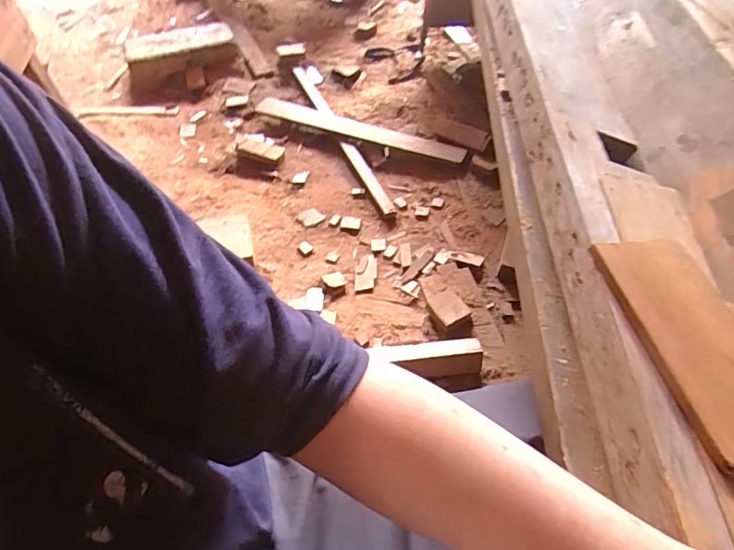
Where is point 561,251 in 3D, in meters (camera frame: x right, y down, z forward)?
(0.198, -0.024, 0.503)

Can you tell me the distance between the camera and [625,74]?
677 millimetres

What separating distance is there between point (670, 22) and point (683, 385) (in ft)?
1.641

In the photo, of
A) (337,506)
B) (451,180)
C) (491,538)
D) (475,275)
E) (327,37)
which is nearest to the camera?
(491,538)

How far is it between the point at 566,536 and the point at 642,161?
0.501 m

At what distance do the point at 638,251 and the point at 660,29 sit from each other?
1.243ft

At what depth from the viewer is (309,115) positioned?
46.28 inches

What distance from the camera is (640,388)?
1.273ft

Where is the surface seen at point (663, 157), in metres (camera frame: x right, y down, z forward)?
(0.352, -0.139, 0.586)

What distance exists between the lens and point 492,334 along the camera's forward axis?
0.801m

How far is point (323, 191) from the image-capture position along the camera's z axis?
1.028m

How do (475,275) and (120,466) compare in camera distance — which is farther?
(475,275)

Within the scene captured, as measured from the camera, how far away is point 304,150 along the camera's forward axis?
111.4 centimetres

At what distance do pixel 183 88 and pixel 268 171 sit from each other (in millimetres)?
480

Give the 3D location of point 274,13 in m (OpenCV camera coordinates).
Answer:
(-0.320, -0.907, 1.712)

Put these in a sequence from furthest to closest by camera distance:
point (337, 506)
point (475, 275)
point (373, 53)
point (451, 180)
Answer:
point (373, 53)
point (451, 180)
point (475, 275)
point (337, 506)

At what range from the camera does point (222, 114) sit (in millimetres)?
1258

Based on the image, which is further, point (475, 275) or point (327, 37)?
point (327, 37)

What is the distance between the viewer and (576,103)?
1.995 feet

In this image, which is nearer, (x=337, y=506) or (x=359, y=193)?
(x=337, y=506)

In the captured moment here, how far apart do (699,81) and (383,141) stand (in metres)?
0.592

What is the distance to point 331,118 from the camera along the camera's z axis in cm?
115.8

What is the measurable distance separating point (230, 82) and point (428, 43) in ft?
1.747
